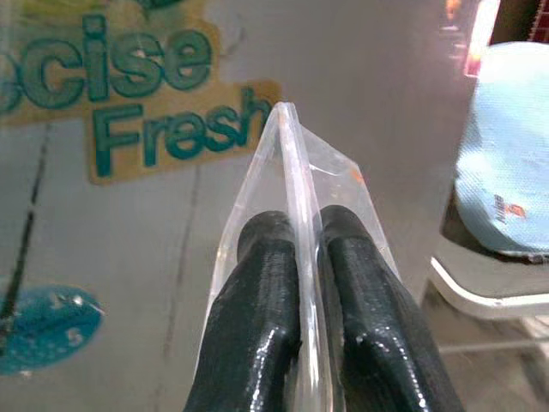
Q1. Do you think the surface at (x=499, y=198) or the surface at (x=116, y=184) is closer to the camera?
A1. the surface at (x=116, y=184)

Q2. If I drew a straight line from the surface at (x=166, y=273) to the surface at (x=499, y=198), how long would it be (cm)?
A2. 65.4cm

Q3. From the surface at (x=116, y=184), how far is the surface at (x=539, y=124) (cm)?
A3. 78.6cm

